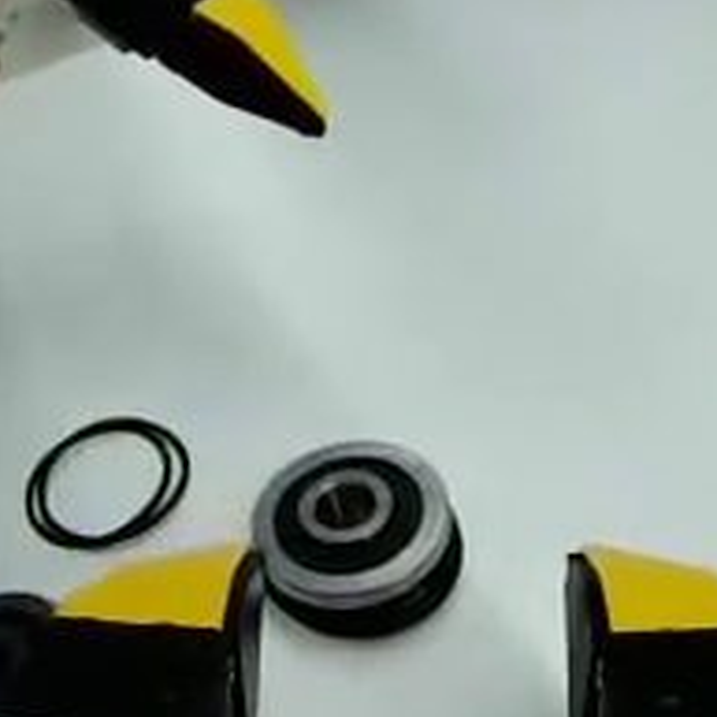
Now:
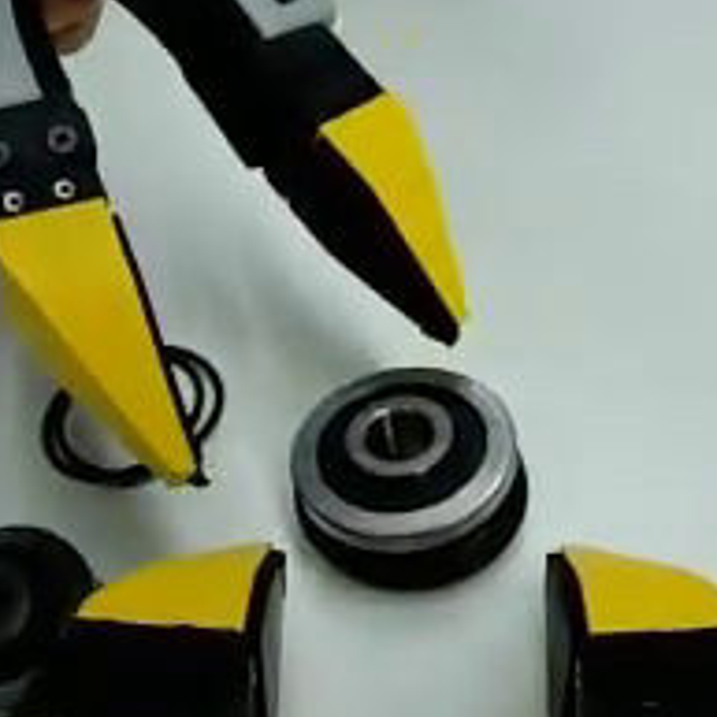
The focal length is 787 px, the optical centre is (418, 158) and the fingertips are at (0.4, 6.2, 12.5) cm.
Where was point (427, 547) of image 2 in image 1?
[372, 603]
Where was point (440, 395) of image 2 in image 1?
[380, 467]
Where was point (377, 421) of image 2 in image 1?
[324, 495]
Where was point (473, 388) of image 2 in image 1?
[409, 458]
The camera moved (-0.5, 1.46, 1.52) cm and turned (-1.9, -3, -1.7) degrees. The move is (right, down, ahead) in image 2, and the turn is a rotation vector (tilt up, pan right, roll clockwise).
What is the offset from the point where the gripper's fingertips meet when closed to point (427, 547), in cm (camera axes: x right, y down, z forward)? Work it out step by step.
Same point in image 1: (372, 603)
Lens distortion: too large to triangulate
Depth ≈ 12.1 cm
Right of the camera ≈ 0.2 cm
Down from the camera ≈ 6.5 cm
Offset = (right, down, depth) - fingertips = (0.2, 6.5, 12.1) - (0.4, 6.2, 12.5) = (-0.2, 0.3, -0.4) cm
Between the fingers? yes
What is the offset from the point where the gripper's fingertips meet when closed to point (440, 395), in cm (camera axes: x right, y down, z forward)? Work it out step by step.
Same point in image 1: (380, 467)
Lens distortion: too large to triangulate
Depth ≈ 14.5 cm
Right of the camera = (x - centre x) · depth / focal length = (440 - 418) · 14.5 / 787 = 0.4 cm
Down from the camera = (y - centre y) · depth / focal length = (395 - 158) · 14.5 / 787 = 4.4 cm
Offset = (right, down, depth) - fingertips = (0.4, 4.4, 14.5) - (0.4, 6.2, 12.5) = (0.0, -1.8, 2.0) cm
Between the fingers? no
